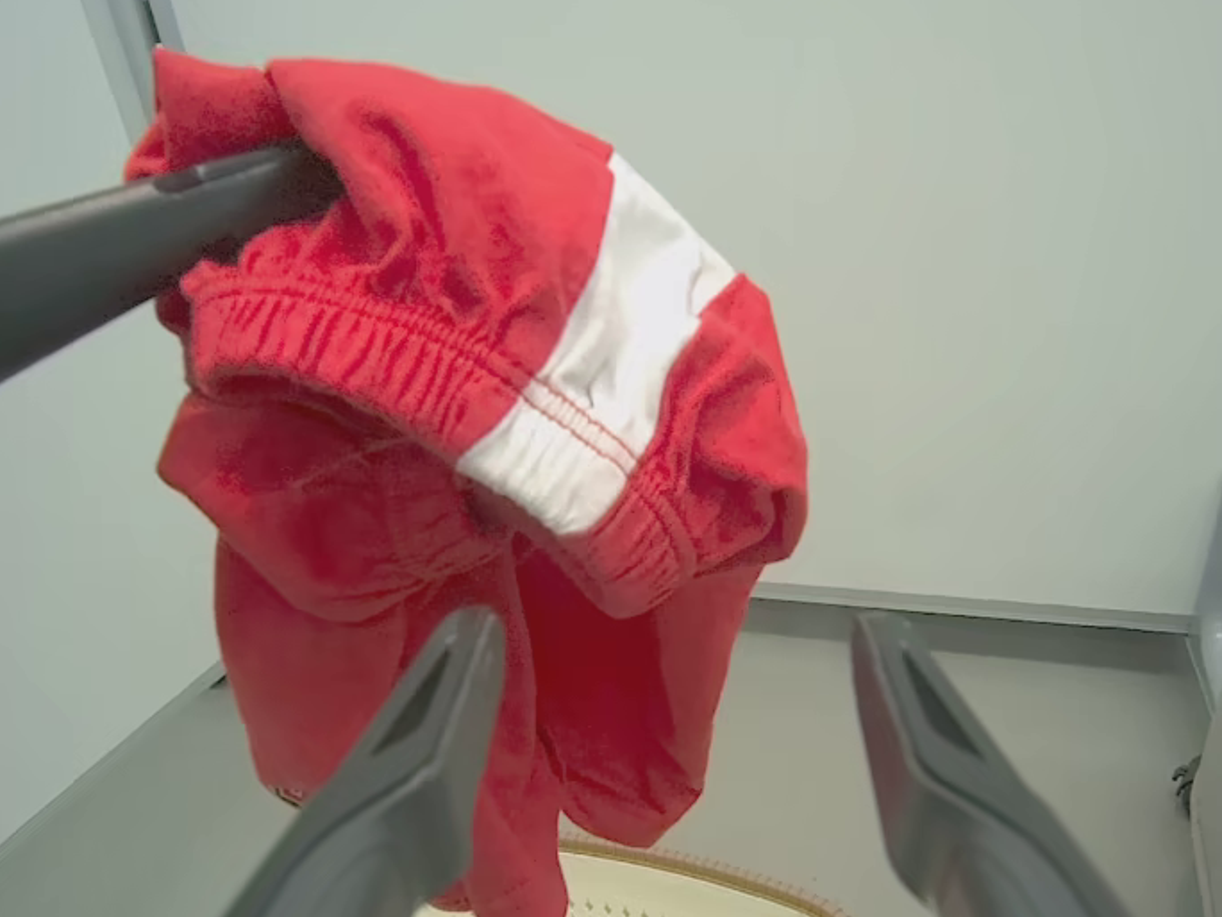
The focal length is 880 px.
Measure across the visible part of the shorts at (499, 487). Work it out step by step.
Actual size ≈ 11.0 cm
Edges: (210, 521), (806, 453)
Size in pixels = √((806 − 210)² + (521 − 453)²) = 600 px
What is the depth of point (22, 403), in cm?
68.7
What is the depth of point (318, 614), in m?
0.18
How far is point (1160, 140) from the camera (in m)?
0.62
